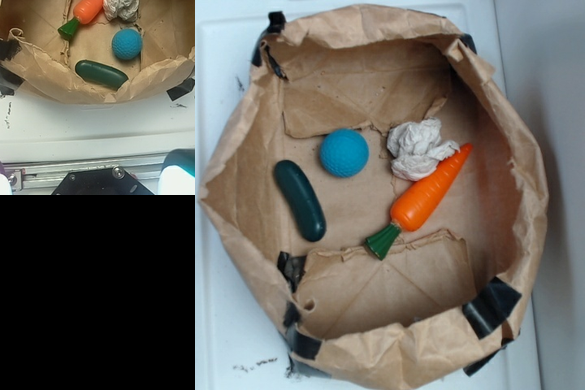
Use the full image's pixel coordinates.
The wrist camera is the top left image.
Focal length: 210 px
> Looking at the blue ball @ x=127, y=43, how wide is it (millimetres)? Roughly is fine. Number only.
39
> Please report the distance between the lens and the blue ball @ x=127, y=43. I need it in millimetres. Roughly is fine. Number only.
269
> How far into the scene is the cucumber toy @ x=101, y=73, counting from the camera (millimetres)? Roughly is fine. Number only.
276
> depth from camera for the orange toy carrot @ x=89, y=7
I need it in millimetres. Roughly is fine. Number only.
280
